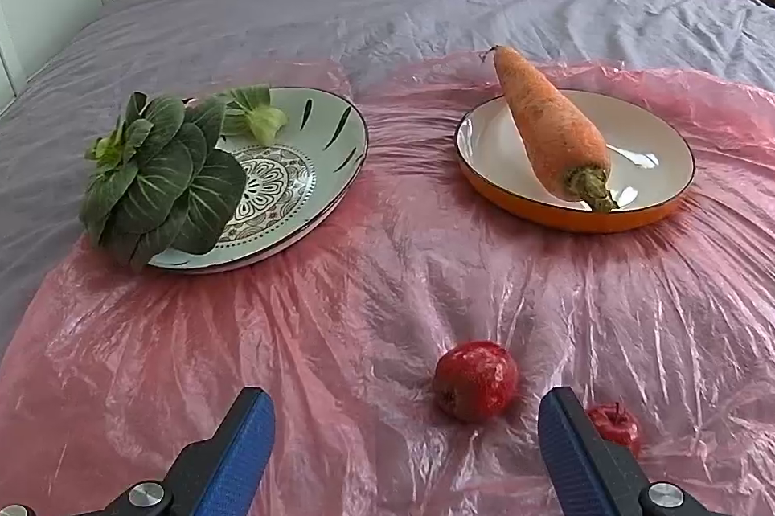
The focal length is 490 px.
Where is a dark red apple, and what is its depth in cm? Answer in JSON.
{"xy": [477, 376], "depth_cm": 19.5}
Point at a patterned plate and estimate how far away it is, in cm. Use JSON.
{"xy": [299, 176], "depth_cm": 34.7}
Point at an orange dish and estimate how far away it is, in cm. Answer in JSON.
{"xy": [651, 161], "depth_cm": 31.7}
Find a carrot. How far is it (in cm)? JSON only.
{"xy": [567, 151], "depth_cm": 27.4}
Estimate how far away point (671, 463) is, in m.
0.175
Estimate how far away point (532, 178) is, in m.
0.310
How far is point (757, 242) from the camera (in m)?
0.258
